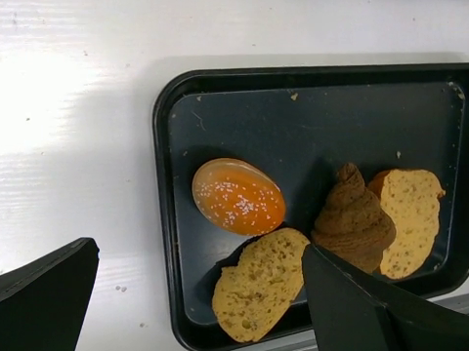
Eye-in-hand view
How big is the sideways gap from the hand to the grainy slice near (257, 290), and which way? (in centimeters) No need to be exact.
Should be 4 cm to the right.

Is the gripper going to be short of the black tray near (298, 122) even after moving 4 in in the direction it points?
Yes.

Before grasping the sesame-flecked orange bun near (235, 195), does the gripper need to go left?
No.

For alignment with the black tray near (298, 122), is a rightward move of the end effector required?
Yes.

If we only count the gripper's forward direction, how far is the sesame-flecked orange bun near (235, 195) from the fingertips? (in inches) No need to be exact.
Close to 4 in.

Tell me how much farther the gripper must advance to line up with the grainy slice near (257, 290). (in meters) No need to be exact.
The grainy slice near (257, 290): 0.07 m.

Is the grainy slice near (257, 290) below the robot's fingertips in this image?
Yes.

